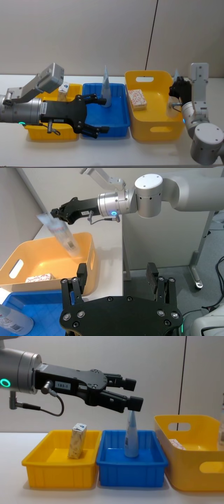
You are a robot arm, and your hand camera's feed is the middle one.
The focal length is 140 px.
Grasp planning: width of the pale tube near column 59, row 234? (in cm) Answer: About 4.7 cm.
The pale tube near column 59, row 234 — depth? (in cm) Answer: About 40.3 cm.
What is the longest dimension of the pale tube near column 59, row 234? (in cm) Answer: About 16.1 cm.
